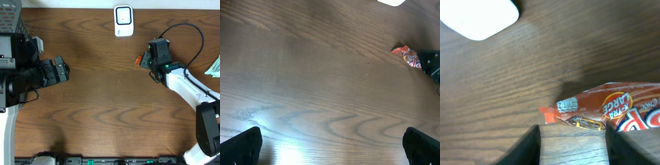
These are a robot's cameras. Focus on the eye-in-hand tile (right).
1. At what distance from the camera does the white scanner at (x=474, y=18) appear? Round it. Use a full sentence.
From the lens, the white scanner at (x=474, y=18) is about 8 in away.
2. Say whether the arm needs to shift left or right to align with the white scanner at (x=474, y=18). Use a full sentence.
Horizontally, the white scanner at (x=474, y=18) is offset from the gripper to the left.
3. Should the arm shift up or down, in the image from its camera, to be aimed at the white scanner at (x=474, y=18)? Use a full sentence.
As shown by the wrist cam, the gripper reaches the white scanner at (x=474, y=18) in aim by moving up.
